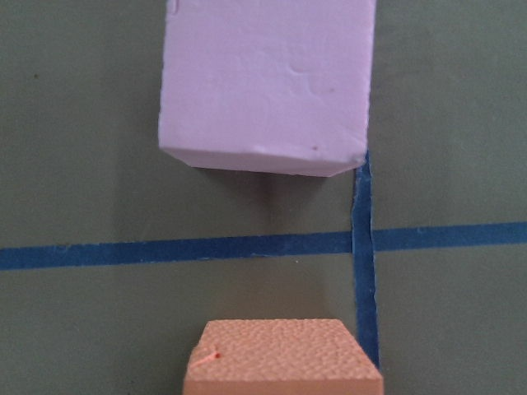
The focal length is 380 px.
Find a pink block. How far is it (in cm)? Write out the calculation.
Position in the image: (264, 83)
Edge pixels: (162, 76), (370, 90)
Apparent size = √((370 - 162)² + (90 - 76)²) = 208 px
True size ≈ 6.0 cm
Depth = focal length × true size / apparent size = 380 × 6.0 / 208 = 11.0 cm
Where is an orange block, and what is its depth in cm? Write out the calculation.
Position in the image: (285, 356)
Edge pixels: (190, 356), (368, 356)
Apparent size = 368 - 190 = 178 px
True size ≈ 5.8 cm
Depth = focal length × true size / apparent size = 380 × 5.8 / 178 = 12.4 cm
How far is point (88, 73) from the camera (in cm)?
16.9
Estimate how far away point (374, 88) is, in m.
0.173
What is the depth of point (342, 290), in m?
0.171
